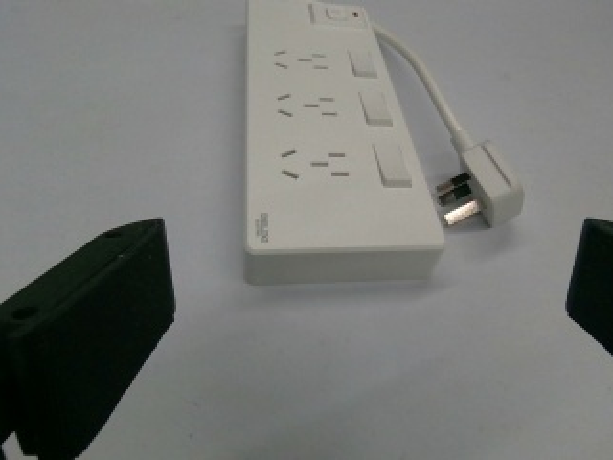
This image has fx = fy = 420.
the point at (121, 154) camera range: 22.5 centimeters
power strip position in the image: (340, 144)
